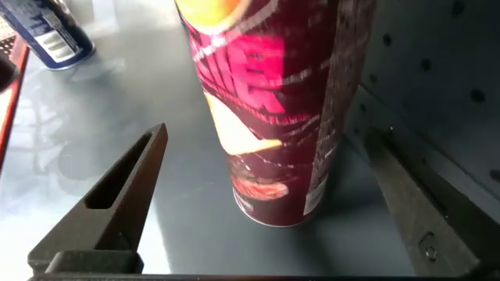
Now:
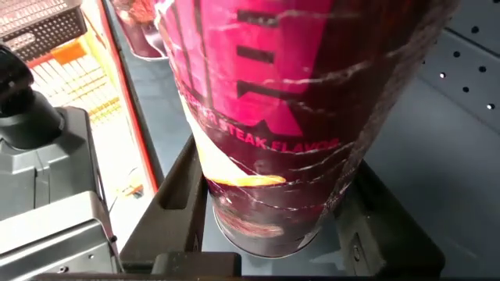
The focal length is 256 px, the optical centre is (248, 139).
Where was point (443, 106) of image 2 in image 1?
[357, 175]
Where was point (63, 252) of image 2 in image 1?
out of view
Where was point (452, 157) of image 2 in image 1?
[350, 258]
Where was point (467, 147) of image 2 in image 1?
[375, 242]
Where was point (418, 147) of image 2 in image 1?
[307, 238]
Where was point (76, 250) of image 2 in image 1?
out of view
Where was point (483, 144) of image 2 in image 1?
[398, 240]
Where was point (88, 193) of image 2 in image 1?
out of view
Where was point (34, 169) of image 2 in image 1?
out of view
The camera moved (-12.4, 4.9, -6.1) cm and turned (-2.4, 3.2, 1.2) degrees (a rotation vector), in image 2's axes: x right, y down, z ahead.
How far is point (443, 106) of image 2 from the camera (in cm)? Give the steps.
Match in image 1: (357, 175)
Lens distortion: small
With the camera's turn undone = (357, 175) rotated by (2.4, -3.2, -1.2) degrees = (341, 161)
Shift in x = 341 - 443 = -102 px
Pixels from centre = 341 - 248 = 93 px
Depth = (focal length * move right - pixels from centre * move ahead) / shift = (256 * (-12.4) - 93 * (-6.1)) / (-102) = (-3174.4 - (-567.3)) / (-102) = -2607.1 / (-102) = 25.6 cm
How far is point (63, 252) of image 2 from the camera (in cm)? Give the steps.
Match in image 1: out of view, so can't triangulate
Estimated depth ≈ 33.7 cm
